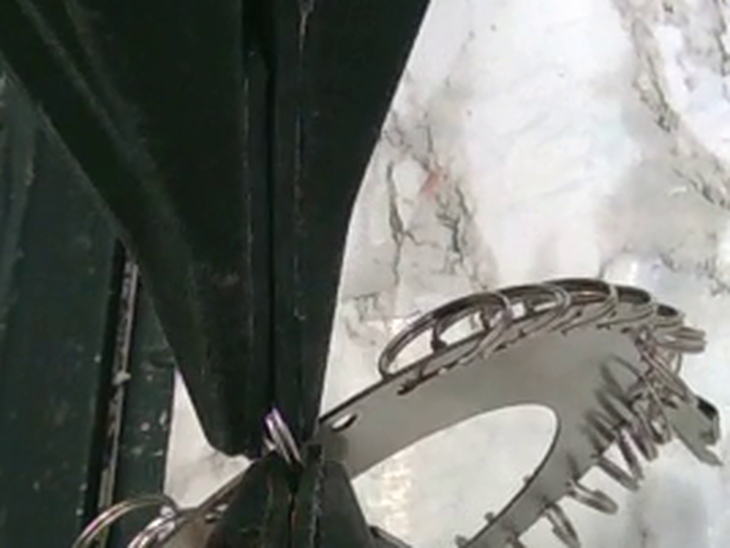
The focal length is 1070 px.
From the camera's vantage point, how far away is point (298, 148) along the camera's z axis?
0.105 m

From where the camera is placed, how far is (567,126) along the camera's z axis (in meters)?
0.371

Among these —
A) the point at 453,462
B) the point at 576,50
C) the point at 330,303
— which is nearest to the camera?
the point at 330,303

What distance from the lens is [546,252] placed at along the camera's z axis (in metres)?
0.354

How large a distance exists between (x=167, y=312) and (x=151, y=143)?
0.135 ft

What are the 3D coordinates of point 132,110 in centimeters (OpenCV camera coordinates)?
(-2.0, -1.4, 9.5)

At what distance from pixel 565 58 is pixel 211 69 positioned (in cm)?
30.5

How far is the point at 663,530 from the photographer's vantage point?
307 mm

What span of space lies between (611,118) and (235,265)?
0.908 feet

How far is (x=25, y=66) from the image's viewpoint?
13.4 cm

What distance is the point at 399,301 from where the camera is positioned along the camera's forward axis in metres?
0.362

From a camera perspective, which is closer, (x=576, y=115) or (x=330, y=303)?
(x=330, y=303)

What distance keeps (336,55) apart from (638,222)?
0.872 ft

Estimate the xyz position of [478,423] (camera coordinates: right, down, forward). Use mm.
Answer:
(35, 47, 336)

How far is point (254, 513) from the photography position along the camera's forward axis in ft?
0.397

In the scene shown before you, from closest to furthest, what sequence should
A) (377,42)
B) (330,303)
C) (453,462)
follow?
(377,42) < (330,303) < (453,462)

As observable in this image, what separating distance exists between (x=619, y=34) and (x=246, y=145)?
0.988 ft

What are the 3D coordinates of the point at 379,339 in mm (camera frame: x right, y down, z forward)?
(5, 22, 359)

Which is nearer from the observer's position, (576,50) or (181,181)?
(181,181)

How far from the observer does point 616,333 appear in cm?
19.4

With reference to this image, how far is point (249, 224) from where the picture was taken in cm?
11.0

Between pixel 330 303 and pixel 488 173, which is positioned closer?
pixel 330 303

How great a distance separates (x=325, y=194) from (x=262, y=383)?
1.17 inches
